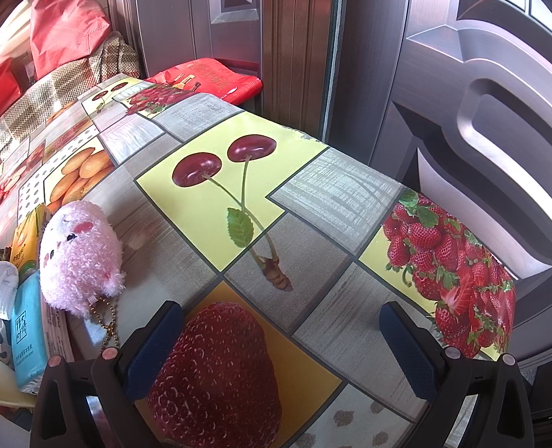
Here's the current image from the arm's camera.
Query: Which sits further from the lens, point (131,74) or point (343,80)?
Result: It would be point (131,74).
Query: camera to point (421,217) distance pls
Result: 13.7 cm.
Query: So how far is point (406,365) from point (133,285)?
Result: About 14.7 cm.
